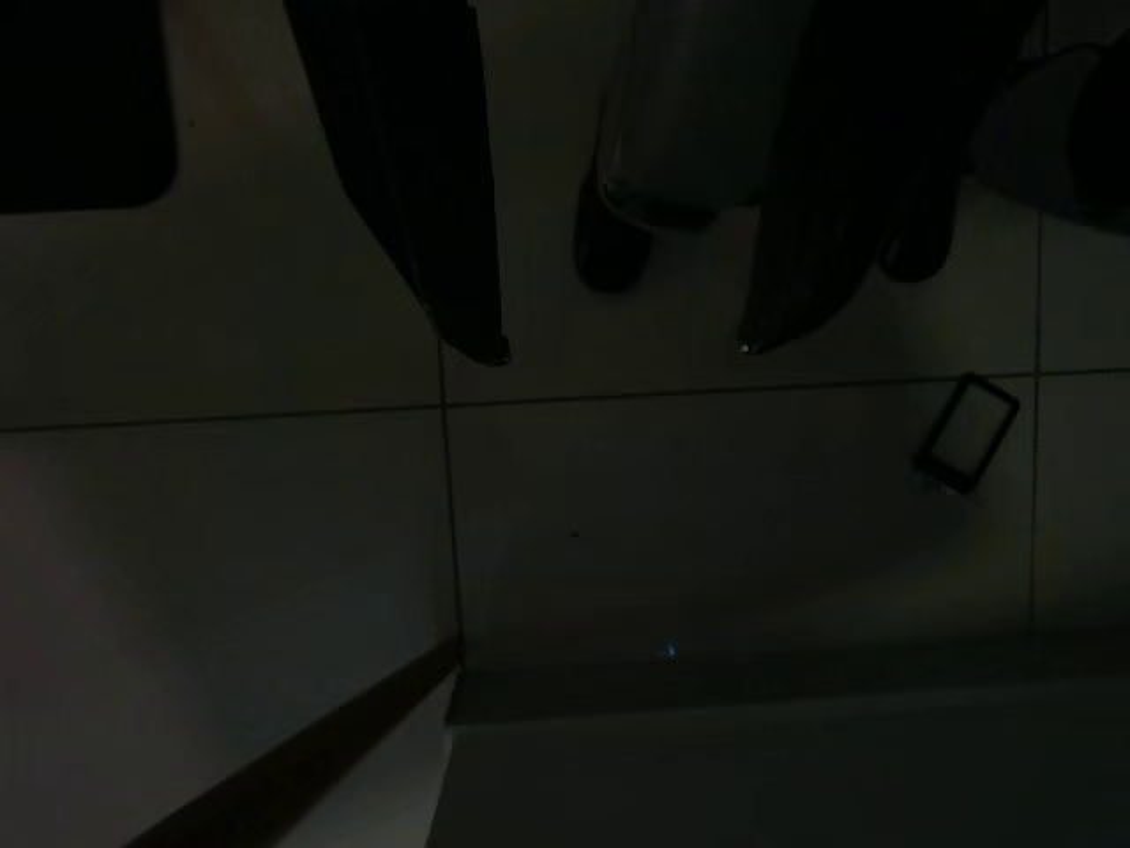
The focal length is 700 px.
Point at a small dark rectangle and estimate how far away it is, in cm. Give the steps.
Position in the image: (966, 433)
Opposite edges: (939, 482), (995, 385)
Size in the image = sqrt((995 - 939)^2 + (482 - 385)^2) = 112 px
Physical size: about 11.0 cm
Distance = focal length * physical size / size in the image = 700 * 11.0 / 112 = 68.8 cm
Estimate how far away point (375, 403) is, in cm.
68.6
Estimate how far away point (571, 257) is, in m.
0.667
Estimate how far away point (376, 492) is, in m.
0.696
